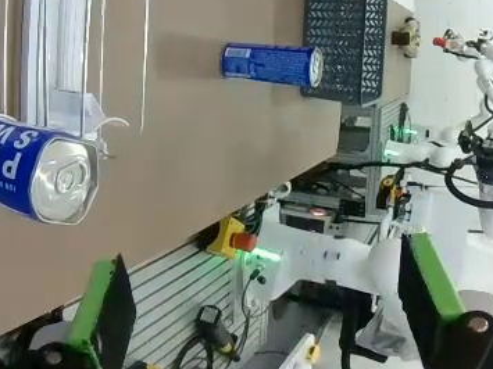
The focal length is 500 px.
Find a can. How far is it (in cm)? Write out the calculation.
Location: (293, 65)
Endpoints: (222, 62), (322, 68)
Size in the image = √((322 − 222)² + (68 − 62)²) = 100 px
Actual size ≈ 13.9 cm
Distance from the camera = focal length × actual size / size in the image = 500 × 13.9 / 100 = 69.5 cm
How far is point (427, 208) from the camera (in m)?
2.655
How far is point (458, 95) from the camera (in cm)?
401.4
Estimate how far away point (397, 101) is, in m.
3.103
